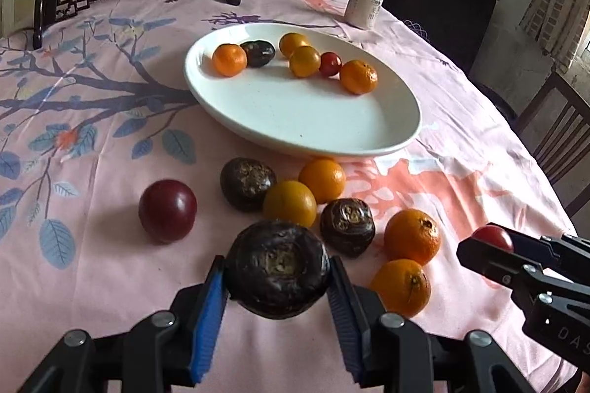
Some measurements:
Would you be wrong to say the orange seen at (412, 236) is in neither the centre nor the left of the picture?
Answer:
no
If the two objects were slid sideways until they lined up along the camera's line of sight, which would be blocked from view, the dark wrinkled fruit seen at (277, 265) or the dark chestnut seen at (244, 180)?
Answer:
the dark chestnut
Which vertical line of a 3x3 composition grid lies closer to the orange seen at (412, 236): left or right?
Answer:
right
